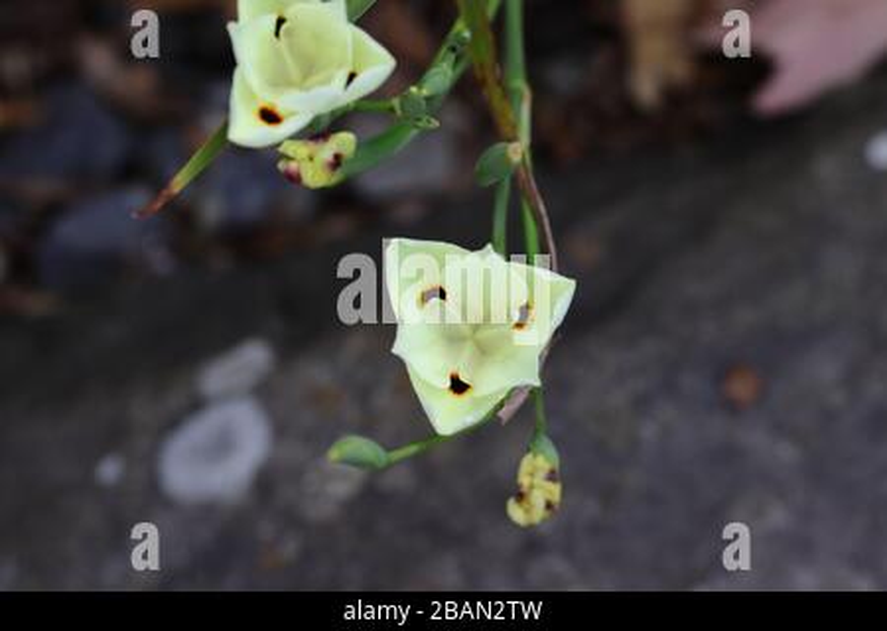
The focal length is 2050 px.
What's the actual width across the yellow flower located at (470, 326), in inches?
2 inches
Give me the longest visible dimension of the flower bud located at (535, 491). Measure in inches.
1 inch
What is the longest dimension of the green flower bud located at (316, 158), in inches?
1 inch
